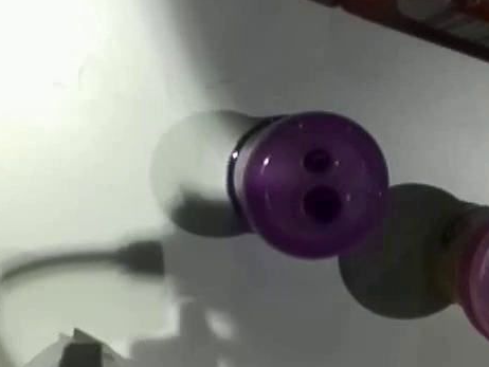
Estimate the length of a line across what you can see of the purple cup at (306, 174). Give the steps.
True size ≈ 4.5 cm
Edges: (301, 113), (314, 259)
Size in pixels = √((314 - 301)² + (259 - 113)²) = 147 px
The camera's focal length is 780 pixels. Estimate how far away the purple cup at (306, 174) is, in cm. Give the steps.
Distance = focal length × true size / size in pixels = 780 × 4.5 / 147 = 23.9 cm
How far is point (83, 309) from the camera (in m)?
0.30
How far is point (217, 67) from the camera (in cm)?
28.6
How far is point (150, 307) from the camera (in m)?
0.30
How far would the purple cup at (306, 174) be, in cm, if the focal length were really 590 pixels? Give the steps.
Distance = focal length × true size / size in pixels = 590 × 4.5 / 147 = 18.1 cm
